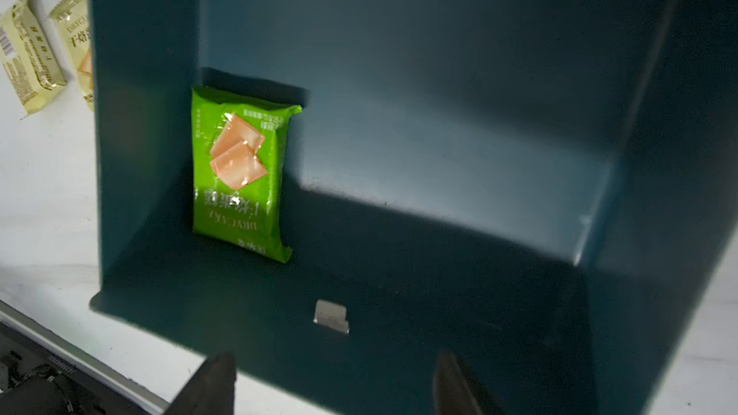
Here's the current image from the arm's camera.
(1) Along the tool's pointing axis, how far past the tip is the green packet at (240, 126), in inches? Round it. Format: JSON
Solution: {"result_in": 4}
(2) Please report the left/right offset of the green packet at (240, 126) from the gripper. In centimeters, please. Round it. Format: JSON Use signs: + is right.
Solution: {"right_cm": -5}
